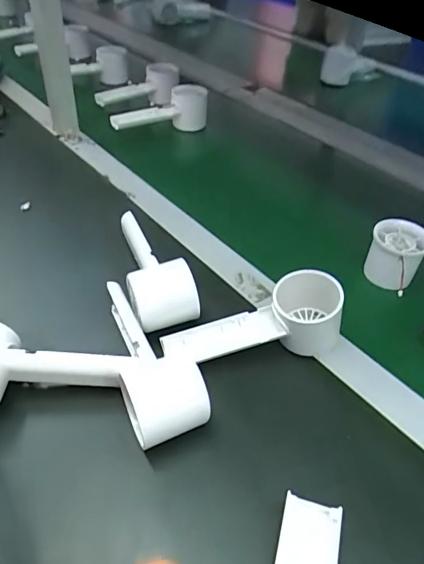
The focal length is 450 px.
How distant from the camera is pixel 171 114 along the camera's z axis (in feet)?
2.27

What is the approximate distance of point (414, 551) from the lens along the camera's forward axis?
11.20 inches

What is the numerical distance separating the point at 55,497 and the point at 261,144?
65.3 cm

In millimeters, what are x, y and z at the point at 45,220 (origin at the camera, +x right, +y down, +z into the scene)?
(-203, -74, 545)

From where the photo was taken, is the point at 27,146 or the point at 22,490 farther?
the point at 27,146

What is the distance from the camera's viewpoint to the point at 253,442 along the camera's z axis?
0.34 m

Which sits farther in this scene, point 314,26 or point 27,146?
point 314,26

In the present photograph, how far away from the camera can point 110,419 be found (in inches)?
14.19

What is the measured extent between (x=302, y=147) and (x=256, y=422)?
619 mm

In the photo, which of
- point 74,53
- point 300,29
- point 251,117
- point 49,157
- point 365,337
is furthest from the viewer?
point 300,29

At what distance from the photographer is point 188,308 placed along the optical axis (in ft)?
1.30

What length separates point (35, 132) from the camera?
2.225ft

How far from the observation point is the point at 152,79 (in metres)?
0.74

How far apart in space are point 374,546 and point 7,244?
1.540 ft

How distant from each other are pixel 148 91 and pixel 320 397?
23.60 inches

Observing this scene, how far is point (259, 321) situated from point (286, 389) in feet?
0.20

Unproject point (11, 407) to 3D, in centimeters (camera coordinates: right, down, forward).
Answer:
(-15.8, 9.9, 35.3)

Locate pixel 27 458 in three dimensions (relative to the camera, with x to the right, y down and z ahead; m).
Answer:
(-0.146, 0.140, 0.354)

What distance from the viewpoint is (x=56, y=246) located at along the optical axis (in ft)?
1.72

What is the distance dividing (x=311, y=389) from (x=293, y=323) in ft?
0.19

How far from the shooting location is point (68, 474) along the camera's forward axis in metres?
0.36

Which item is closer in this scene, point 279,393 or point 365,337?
point 279,393

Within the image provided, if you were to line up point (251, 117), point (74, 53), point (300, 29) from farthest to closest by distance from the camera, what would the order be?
point (300, 29), point (74, 53), point (251, 117)
